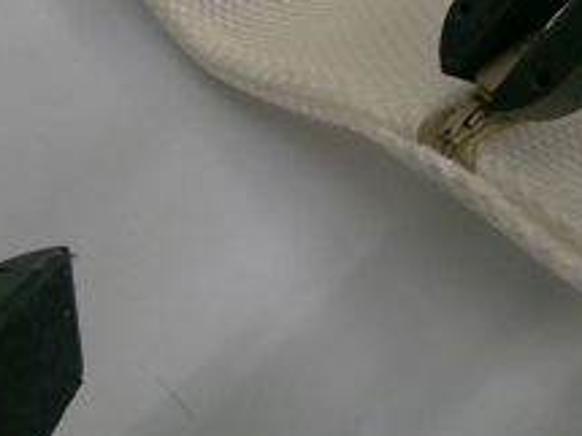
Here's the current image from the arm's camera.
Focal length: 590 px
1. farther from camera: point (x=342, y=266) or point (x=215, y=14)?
point (x=215, y=14)
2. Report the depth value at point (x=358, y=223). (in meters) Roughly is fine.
0.17 m
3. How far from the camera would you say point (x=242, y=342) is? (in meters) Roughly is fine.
0.14 m
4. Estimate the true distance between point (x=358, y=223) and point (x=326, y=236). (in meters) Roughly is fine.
0.01 m
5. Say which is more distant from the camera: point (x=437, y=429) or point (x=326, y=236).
point (x=326, y=236)
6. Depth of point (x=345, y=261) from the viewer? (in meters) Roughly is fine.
0.16 m
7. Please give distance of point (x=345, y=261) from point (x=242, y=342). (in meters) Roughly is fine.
0.04 m
